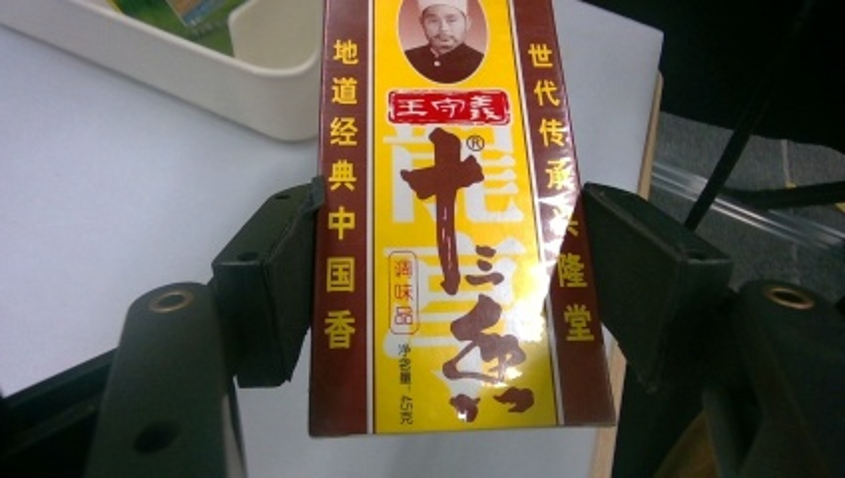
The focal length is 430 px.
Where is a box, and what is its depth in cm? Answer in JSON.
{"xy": [459, 343], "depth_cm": 7.8}
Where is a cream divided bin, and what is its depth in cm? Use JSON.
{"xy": [256, 86], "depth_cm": 17.9}
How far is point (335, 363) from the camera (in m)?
0.075
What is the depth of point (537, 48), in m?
0.098
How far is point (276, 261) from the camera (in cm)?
6.4
